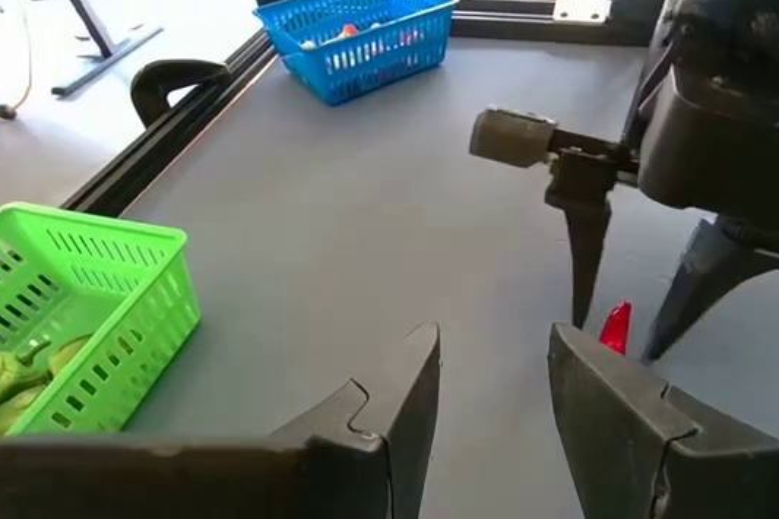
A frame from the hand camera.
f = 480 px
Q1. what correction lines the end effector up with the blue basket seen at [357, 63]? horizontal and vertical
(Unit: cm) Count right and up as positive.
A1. -9.3, 7.6

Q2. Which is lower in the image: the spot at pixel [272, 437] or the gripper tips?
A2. the spot at pixel [272, 437]

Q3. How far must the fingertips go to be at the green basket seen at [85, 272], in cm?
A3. 26.9

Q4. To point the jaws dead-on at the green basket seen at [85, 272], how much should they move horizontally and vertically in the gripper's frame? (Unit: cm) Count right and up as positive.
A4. -21.9, -4.1

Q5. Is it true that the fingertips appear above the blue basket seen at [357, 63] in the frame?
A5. no

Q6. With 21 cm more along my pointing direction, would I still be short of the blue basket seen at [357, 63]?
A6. yes

